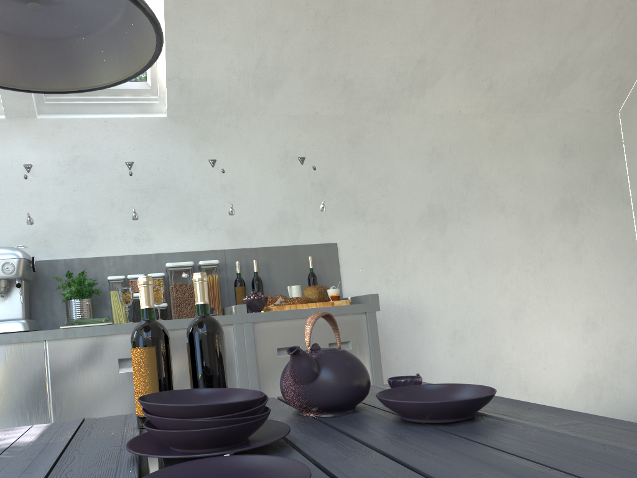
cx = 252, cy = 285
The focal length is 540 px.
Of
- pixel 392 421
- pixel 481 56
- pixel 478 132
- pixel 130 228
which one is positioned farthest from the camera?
pixel 478 132

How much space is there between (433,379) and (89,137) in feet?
9.02

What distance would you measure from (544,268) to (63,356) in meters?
3.35

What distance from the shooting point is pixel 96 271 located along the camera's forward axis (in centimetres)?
334

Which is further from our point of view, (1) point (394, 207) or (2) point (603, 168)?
(2) point (603, 168)

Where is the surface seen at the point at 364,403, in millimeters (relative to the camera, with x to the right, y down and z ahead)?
(272, 286, 1324)

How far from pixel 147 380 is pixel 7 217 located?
2.48 meters

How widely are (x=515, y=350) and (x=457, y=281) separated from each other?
0.65m

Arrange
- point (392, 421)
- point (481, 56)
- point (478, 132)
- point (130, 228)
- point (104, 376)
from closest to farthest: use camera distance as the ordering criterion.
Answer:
point (392, 421) → point (104, 376) → point (130, 228) → point (481, 56) → point (478, 132)

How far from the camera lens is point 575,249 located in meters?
4.02

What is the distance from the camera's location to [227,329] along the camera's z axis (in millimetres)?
2927

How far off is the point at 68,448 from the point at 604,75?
4.50 m

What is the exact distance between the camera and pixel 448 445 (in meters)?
0.87

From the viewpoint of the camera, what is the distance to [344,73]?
355 cm

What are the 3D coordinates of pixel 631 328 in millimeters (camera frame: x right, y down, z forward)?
(2834, 320, 4064)

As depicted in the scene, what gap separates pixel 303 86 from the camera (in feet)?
11.7

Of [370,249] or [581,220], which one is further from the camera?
[581,220]

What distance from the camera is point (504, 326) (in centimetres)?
386

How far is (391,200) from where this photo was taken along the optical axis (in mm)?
3769

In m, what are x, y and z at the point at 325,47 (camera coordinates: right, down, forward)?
(0.48, -1.49, 3.40)

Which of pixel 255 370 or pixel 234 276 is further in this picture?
pixel 234 276

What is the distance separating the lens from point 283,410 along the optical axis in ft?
4.35

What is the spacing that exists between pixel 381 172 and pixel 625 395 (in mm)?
2447
